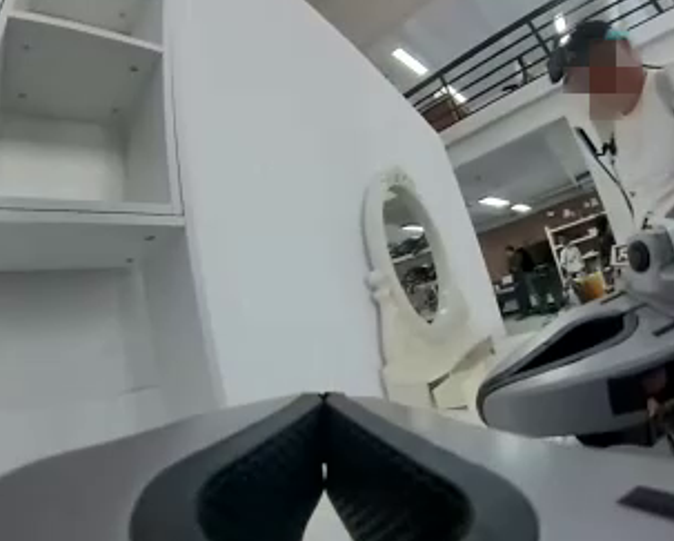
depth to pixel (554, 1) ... 3063 millimeters.
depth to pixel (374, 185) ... 1317 millimeters.
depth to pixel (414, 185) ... 1514 millimeters.
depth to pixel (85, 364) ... 498 millimeters.
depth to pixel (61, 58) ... 380 millimeters.
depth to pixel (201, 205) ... 750 millimeters.
